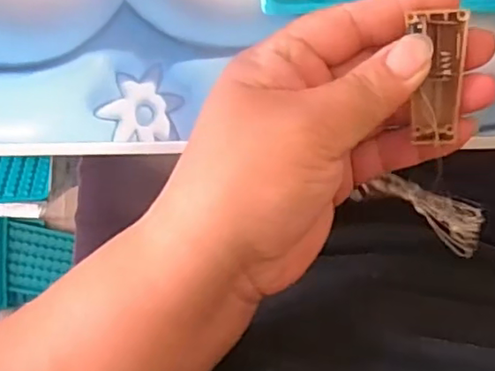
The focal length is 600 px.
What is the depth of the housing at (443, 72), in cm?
22.2
